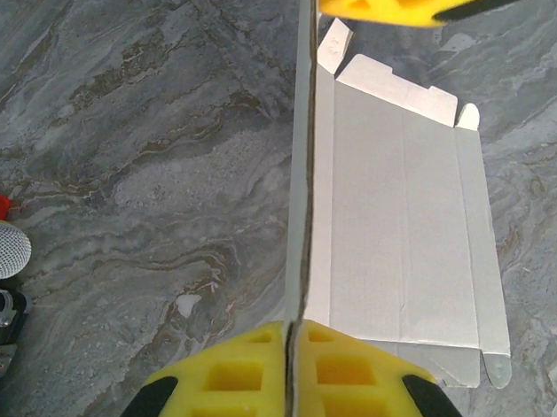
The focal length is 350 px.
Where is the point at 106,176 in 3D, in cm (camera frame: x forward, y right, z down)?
(33.4, -16.5, -3.1)

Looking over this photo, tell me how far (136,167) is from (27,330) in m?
0.17

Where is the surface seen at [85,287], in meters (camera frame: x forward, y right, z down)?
(0.309, -0.172, 0.070)

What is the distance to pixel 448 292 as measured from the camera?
0.872 ft

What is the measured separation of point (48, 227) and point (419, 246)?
331 millimetres

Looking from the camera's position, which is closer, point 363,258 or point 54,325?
point 363,258

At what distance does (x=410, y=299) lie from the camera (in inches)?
10.03

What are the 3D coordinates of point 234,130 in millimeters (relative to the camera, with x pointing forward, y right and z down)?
(338, -42, -76)

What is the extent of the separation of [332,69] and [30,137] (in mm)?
305

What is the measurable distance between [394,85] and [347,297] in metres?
0.20

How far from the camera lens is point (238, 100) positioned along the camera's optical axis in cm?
34.6

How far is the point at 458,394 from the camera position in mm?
267

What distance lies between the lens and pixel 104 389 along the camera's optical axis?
0.29 metres

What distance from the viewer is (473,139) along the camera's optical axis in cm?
31.8

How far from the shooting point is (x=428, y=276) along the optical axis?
265mm

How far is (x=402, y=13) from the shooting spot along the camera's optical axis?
0.10 metres

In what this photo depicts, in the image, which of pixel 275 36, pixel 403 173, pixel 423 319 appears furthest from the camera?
pixel 275 36

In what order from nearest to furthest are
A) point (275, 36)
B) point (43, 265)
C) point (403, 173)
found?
1. point (403, 173)
2. point (43, 265)
3. point (275, 36)

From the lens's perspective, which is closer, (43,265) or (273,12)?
(43,265)

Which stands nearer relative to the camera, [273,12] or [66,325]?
[66,325]

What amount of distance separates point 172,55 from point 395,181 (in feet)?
0.86

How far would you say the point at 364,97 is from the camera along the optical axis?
31.0cm

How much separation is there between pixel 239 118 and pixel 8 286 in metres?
0.26
